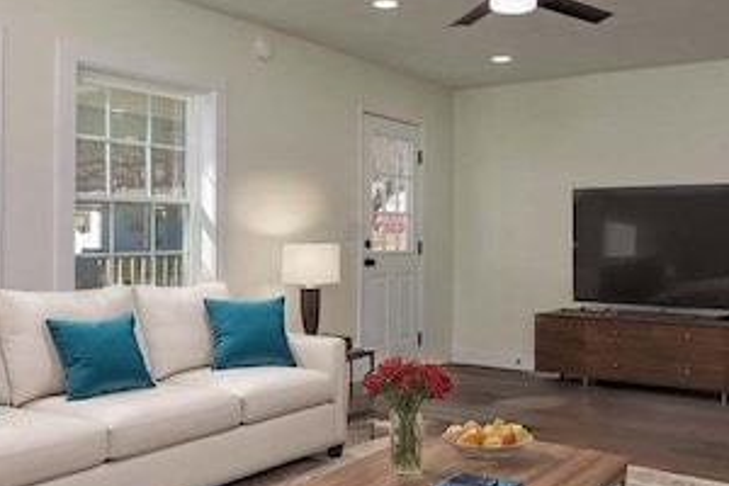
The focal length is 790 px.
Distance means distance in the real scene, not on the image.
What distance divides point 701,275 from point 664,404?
41.3 inches

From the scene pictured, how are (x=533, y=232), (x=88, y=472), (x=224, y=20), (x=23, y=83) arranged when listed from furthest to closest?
(x=533, y=232) → (x=224, y=20) → (x=23, y=83) → (x=88, y=472)

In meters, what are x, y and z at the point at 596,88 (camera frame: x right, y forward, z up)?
(1.97, 6.60, 1.31)

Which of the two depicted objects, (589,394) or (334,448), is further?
(589,394)

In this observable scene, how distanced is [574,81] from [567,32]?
1.62m

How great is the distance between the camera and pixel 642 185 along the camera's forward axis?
634 cm

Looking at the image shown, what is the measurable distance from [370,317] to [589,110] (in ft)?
8.37

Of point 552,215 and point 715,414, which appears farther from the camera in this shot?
point 552,215

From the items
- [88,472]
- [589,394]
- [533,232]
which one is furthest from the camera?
[533,232]

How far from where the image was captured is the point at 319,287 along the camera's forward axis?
5456 millimetres

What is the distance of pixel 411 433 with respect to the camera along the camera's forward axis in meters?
2.76

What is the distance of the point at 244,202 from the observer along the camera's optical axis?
5.09 metres

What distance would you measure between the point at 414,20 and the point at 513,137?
2368 millimetres

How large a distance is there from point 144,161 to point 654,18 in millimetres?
3228

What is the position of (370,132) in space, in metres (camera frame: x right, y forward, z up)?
(0.05, 6.24, 0.88)

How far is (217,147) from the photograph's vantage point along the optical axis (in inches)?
192

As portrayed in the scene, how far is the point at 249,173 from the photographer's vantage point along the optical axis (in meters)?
5.12

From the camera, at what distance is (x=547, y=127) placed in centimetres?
685

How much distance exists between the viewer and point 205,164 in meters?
4.90

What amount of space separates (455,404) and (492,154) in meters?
2.58

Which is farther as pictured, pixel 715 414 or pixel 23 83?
pixel 715 414

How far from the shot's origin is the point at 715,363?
562 cm

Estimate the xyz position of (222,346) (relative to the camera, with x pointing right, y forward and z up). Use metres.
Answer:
(-0.73, 4.10, -0.53)
